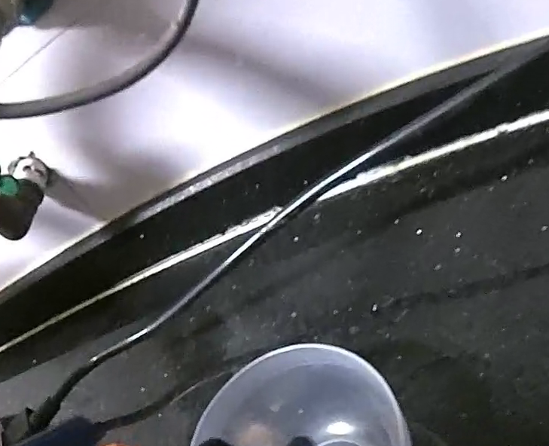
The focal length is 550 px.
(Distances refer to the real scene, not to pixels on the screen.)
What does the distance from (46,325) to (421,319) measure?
0.301 metres

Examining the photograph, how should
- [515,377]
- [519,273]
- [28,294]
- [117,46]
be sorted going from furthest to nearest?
[28,294]
[117,46]
[519,273]
[515,377]

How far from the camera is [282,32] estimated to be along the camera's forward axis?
0.265 meters

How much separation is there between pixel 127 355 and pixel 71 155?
0.397 ft

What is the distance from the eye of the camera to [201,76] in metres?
0.284

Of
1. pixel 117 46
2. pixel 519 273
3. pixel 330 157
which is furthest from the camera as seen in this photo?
pixel 330 157

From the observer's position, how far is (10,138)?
0.306 m

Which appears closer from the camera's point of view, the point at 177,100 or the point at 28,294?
the point at 177,100

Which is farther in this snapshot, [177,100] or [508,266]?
[177,100]

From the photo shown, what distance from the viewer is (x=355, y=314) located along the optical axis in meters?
0.253

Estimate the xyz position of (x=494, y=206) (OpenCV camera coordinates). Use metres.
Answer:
(0.102, -0.009, 0.250)

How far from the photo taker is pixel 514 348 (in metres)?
0.201

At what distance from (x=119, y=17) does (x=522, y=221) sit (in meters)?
0.214

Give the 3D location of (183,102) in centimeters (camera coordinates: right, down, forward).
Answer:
(-5.0, -6.4, 29.4)

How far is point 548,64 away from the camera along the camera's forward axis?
24.9 centimetres

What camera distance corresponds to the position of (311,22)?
0.261m

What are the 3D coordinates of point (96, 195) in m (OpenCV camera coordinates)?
(-0.111, -0.020, 0.341)

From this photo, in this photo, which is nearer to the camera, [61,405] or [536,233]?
[536,233]

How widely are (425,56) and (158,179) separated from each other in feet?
0.541

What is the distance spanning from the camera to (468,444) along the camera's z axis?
0.188 metres

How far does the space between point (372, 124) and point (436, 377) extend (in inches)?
5.31

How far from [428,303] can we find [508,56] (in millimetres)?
131

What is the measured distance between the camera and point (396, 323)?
0.780 feet
